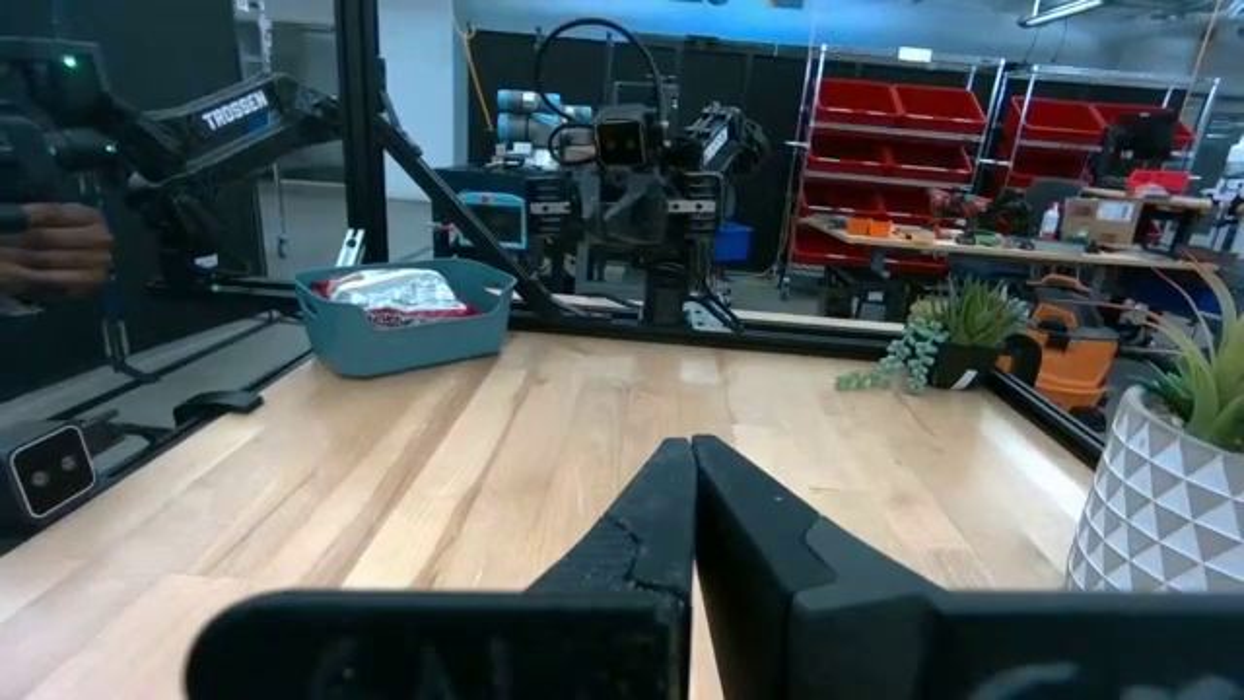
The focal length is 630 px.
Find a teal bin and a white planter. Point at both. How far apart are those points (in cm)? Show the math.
Teal bin: pixel (414, 335), depth ~ 60.0 cm
White planter: pixel (1167, 516), depth ~ 29.7 cm
Offset across the image ~ 46.9 cm
Depth offset = 60.0 - 29.7 = 30.3 cm
Distance = sqrt(offset across the image**2 + depth offset**2) = sqrt(46.9**2 + 30.3**2) = 55.8 cm
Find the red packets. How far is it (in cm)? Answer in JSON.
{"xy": [399, 292], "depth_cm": 61.6}
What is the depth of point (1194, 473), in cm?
28.5
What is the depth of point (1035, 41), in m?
3.838
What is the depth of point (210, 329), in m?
3.251
